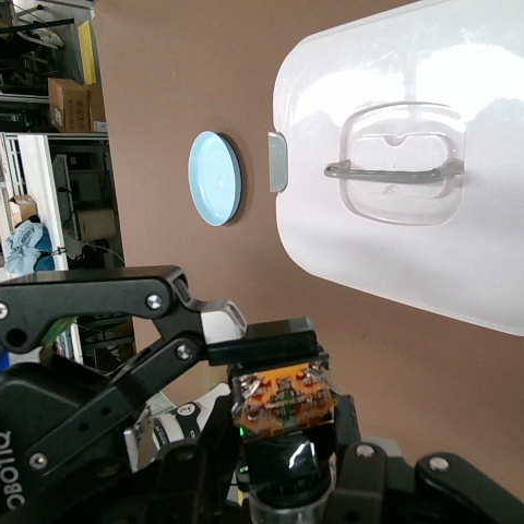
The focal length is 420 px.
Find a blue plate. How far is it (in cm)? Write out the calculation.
Pixel: (214, 166)
Opposite edges: (211, 132), (218, 225)
Size in the image = sqrt((218 - 211)^2 + (225 - 132)^2) = 93 px
Real size ≈ 18.5 cm
Distance = focal length * real size / size in the image = 420 * 18.5 / 93 = 83.5 cm
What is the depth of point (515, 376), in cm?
46.7
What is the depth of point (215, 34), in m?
0.77
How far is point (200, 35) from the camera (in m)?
0.81
